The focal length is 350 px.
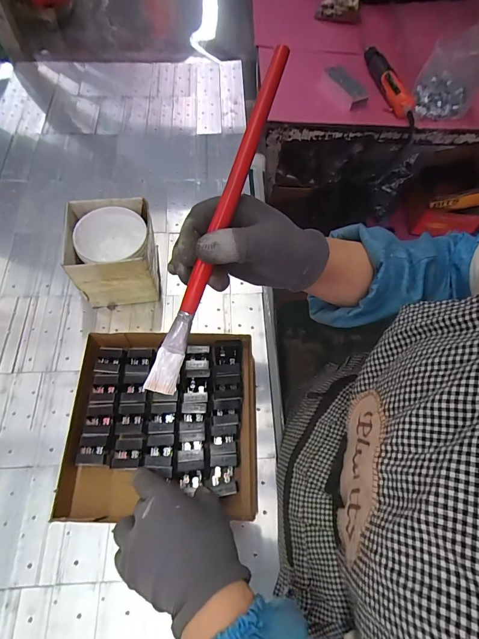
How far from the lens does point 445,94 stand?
77.1 cm

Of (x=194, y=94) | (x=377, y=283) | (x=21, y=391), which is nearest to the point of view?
(x=377, y=283)

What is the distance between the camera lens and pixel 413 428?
208 mm

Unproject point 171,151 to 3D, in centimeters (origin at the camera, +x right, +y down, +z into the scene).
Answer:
(-13.0, -32.1, 66.5)

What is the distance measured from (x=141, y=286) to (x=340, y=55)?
2.825 feet

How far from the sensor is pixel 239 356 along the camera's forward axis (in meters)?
0.459

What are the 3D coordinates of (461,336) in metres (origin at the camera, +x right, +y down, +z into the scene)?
(0.141, 0.010, 0.220)

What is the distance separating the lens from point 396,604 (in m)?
0.172

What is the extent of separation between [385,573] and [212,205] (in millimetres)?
262

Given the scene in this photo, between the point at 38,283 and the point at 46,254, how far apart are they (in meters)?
0.060

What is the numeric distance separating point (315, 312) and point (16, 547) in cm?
43.0

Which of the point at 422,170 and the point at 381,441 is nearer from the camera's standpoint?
the point at 381,441

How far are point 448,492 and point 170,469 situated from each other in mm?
299

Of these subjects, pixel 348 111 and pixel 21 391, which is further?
pixel 348 111

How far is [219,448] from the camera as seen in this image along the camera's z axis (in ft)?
1.334

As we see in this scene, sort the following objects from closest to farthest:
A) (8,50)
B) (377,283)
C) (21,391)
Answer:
(377,283), (21,391), (8,50)

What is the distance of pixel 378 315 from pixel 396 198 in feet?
3.170

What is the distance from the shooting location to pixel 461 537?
15.9 cm

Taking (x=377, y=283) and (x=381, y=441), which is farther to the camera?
(x=377, y=283)

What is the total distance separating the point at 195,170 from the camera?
0.647m

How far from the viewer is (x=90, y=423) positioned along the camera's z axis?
0.419 meters

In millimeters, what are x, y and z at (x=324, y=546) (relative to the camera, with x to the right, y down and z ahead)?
(77, 204, 312)

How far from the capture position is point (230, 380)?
0.443m
